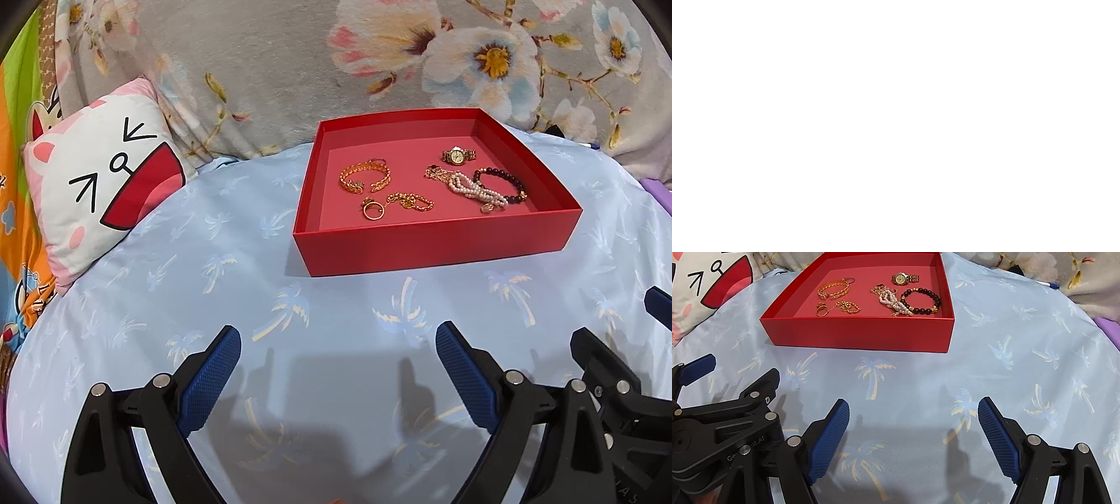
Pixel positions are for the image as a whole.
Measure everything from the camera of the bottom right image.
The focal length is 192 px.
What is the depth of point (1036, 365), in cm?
21.1
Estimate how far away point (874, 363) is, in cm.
20.5
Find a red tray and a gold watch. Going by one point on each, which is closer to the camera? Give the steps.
Red tray: at (857, 332), depth ≈ 19.8 cm
Gold watch: at (904, 278), depth ≈ 31.5 cm
Depths: 19.8 < 31.5
Closer to the camera: red tray
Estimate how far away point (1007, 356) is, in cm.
21.8
